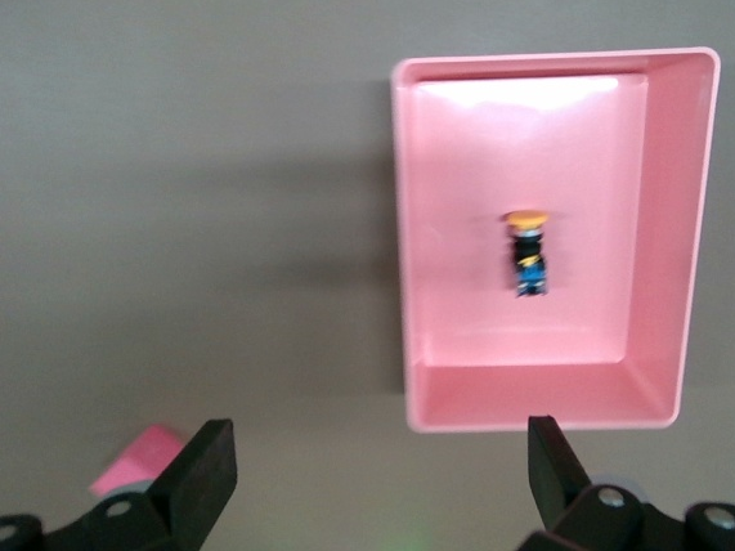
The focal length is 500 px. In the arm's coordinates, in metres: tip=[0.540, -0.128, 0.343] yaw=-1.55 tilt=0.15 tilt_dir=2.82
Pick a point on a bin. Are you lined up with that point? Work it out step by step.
Bin: pixel (406, 254)
Going straight down, the gripper lands at: (418, 214)
Error right in the image ≈ -0.007 m
Error up in the image ≈ -0.017 m
Image right, in the arm's axes = (cos(yaw), sin(yaw)) = (cos(-1.55), sin(-1.55)) = (0.021, -1.000)
Image up, in the arm's axes = (-sin(yaw), cos(yaw)) = (1.000, 0.021)
Move = error right × image right + error up × image up = -0.007 × (0.021, -1.000) + (-0.017) × (1.000, 0.021) = (-0.017, 0.007) m
Target = tip + move = (0.540, -0.128) + (-0.017, 0.007) = (0.523, -0.121) m
Distance to move = √((-0.017)² + 0.007²) = 0.018 m
Lined up (within 0.02 m)? 0.018 < 0.02, so yes
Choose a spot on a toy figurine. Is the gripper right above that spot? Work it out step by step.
Toy figurine: pixel (527, 251)
Going straight down, the gripper lands at: (418, 214)
Error right in the image ≈ 0.105 m
Error up in the image ≈ -0.030 m
Image right, in the arm's axes = (cos(yaw), sin(yaw)) = (cos(-1.55), sin(-1.55)) = (0.021, -1.000)
Image up, in the arm's axes = (-sin(yaw), cos(yaw)) = (1.000, 0.021)
Move = error right × image right + error up × image up = 0.105 × (0.021, -1.000) + (-0.030) × (1.000, 0.021) = (-0.028, -0.106) m
Target = tip + move = (0.540, -0.128) + (-0.028, -0.106) = (0.512, -0.234) m
Distance to move = √((-0.028)² + (-0.106)²) = 0.110 m
Lined up (within 0.02 m)? 0.110 ≥ 0.02, so no
